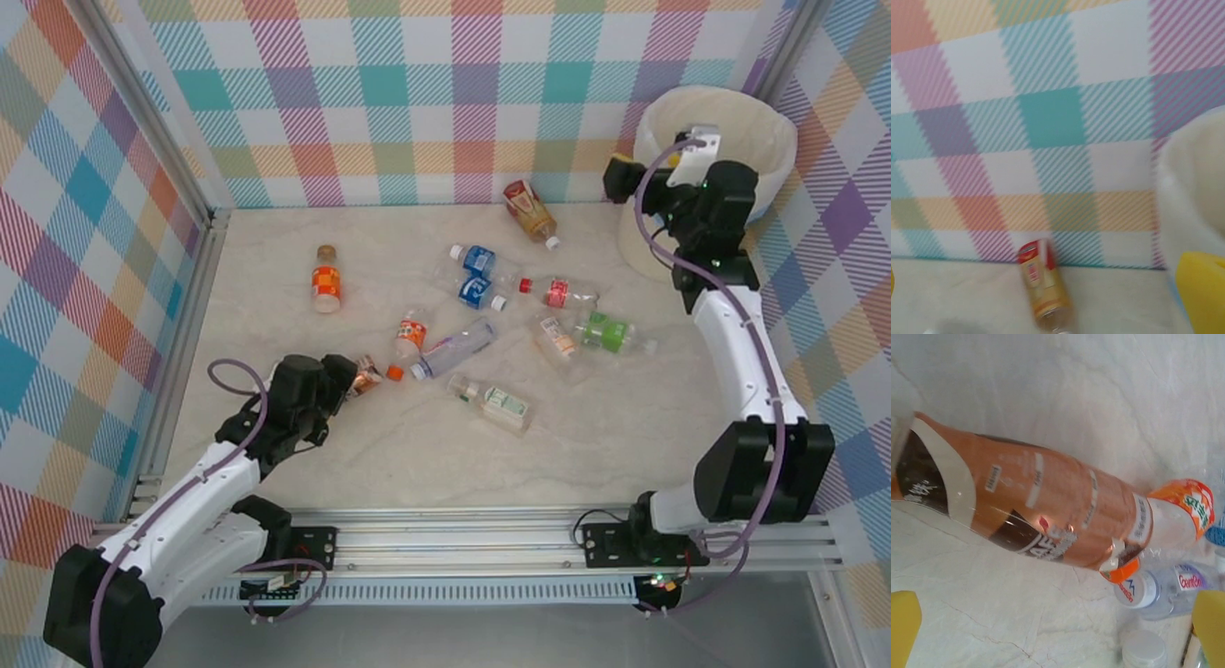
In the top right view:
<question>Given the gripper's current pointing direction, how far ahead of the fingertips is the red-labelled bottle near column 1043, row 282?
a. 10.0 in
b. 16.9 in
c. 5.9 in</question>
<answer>a. 10.0 in</answer>
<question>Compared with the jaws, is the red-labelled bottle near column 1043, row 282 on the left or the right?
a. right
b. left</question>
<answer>a. right</answer>
